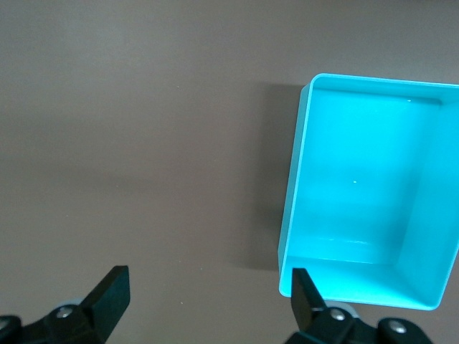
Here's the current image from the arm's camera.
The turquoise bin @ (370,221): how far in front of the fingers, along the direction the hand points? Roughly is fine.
312 millimeters
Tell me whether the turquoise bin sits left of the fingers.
No
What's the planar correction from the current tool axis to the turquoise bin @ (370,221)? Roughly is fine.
Right 257 millimeters; down 62 millimeters
